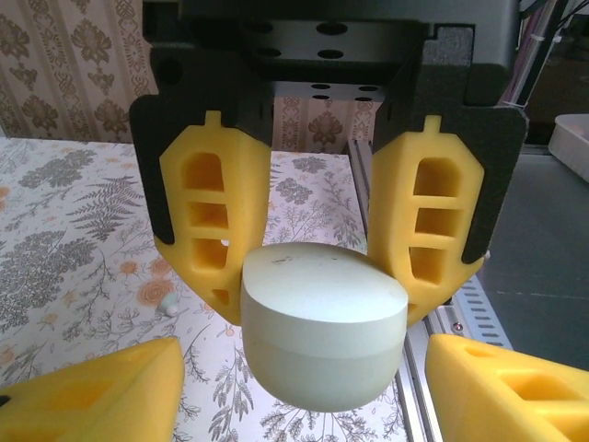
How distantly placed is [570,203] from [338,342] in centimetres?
69.0

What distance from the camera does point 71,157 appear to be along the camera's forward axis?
24.36 inches

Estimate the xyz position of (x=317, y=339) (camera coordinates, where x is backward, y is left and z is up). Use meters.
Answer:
(-0.070, -0.004, -0.023)

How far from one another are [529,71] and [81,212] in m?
0.755

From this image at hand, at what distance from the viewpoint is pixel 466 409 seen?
71mm

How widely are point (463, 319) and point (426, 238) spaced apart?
35.7 cm

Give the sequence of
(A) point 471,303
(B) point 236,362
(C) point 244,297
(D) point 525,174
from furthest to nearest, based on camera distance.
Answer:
(D) point 525,174, (A) point 471,303, (B) point 236,362, (C) point 244,297

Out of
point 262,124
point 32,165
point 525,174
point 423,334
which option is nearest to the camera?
point 262,124

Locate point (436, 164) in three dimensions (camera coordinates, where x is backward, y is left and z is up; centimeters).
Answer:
(-8.4, -3.3, 1.3)

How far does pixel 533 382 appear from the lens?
6.9cm

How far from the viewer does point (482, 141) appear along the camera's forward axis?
78 millimetres

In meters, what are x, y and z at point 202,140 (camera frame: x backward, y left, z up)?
(-0.084, 0.022, 0.019)

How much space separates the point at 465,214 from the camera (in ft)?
0.282

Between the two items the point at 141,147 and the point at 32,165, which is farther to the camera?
the point at 32,165

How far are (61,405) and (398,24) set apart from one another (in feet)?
0.326

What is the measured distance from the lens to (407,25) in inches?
2.82

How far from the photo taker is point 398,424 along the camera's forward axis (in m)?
0.309

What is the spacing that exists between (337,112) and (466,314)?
44.2cm

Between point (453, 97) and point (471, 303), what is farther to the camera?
point (471, 303)

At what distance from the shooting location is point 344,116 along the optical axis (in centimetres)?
69.7

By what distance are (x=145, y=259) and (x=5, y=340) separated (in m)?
0.153

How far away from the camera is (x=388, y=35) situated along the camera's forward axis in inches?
3.02

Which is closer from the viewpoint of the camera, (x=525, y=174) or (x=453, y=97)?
(x=453, y=97)
